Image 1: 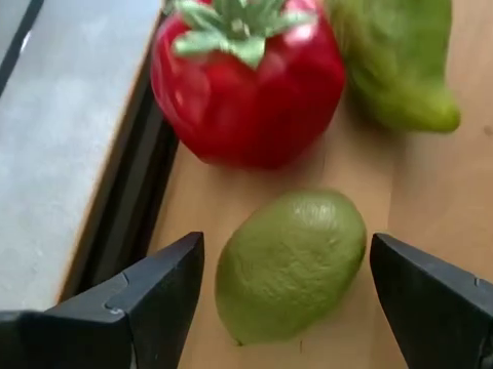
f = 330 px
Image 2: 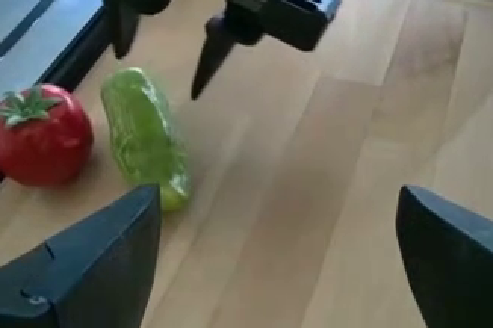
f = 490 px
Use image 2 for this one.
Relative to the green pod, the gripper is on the right.
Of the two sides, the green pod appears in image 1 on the right.
